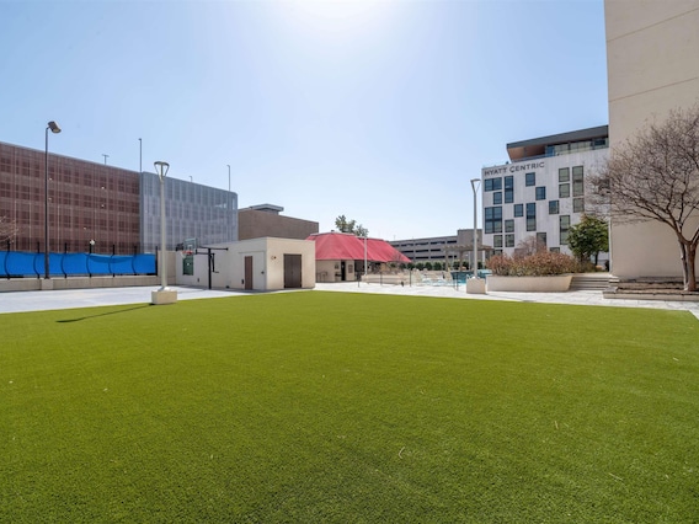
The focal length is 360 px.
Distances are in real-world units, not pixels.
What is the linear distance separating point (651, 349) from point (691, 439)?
4.11 metres

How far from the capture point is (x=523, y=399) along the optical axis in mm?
4025

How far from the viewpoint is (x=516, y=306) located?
43.8 ft

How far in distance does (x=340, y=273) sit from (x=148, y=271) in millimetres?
18627

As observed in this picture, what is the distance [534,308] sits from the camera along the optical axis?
12846 millimetres

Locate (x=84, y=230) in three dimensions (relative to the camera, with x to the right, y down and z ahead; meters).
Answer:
(-40.55, -4.79, 55.86)

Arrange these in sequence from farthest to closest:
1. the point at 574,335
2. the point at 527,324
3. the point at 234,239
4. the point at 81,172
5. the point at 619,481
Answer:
the point at 234,239 > the point at 81,172 > the point at 527,324 > the point at 574,335 > the point at 619,481

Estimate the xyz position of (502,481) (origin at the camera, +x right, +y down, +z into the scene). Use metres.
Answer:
(1.08, 1.55, 2.48)

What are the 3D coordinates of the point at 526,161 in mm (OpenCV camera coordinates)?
(26640, -15070, 52910)

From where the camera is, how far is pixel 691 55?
1804 centimetres

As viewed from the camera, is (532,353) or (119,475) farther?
(532,353)

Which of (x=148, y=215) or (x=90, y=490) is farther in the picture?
(x=148, y=215)

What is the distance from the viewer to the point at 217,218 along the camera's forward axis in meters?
72.4

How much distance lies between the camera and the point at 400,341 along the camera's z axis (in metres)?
7.37

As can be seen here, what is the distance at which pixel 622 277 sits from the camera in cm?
1978

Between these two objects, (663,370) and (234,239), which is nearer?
(663,370)

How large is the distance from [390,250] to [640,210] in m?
32.4

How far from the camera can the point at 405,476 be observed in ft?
8.50

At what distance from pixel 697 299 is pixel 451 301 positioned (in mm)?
9756

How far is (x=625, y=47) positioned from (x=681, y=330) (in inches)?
796

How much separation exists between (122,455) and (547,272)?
21601 millimetres

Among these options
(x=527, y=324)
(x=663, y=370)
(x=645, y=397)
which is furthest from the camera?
(x=527, y=324)

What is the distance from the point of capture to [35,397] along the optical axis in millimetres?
4412
